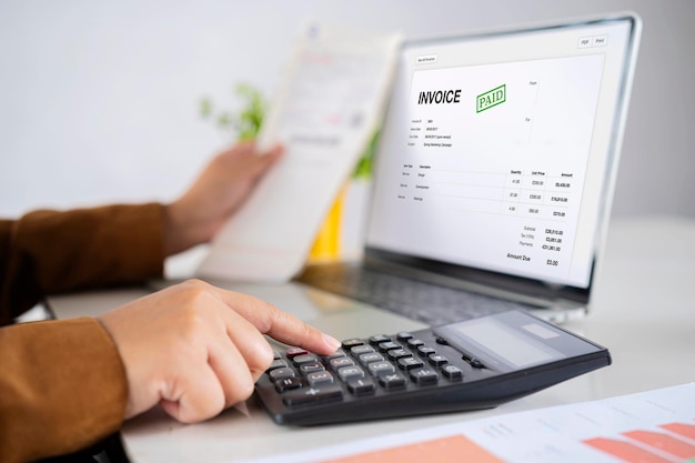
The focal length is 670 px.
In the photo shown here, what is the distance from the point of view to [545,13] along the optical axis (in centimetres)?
225

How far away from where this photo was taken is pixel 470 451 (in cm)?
36

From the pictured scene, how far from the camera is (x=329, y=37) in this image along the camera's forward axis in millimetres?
963

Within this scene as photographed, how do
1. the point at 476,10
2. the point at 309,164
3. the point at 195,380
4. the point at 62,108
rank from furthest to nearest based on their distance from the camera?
the point at 476,10 → the point at 62,108 → the point at 309,164 → the point at 195,380

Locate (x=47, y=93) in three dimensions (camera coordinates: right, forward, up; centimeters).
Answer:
(-77, 172, 35)

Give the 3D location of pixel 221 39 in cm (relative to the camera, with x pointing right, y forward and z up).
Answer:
(-36, 192, 55)

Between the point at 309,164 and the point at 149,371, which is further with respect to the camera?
the point at 309,164

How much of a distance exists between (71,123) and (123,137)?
14 cm

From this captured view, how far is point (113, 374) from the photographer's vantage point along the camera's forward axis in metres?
0.38

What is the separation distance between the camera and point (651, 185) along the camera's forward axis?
2473 millimetres

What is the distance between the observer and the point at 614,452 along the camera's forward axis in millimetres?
357

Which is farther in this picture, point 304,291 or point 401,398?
point 304,291

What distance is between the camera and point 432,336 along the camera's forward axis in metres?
0.49

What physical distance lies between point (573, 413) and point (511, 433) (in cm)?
6

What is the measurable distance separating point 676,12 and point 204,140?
63.3 inches

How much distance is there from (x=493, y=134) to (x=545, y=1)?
1888 mm

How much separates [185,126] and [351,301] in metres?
1.35

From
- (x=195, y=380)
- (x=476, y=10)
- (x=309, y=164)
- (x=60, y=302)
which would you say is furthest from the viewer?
(x=476, y=10)

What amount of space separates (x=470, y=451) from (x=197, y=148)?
1717 mm

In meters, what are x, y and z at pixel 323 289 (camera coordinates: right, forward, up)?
(-0.03, 0.78, -0.07)

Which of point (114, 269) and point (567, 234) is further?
point (114, 269)

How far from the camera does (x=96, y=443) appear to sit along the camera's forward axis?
1.23 ft

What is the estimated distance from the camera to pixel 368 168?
106 cm
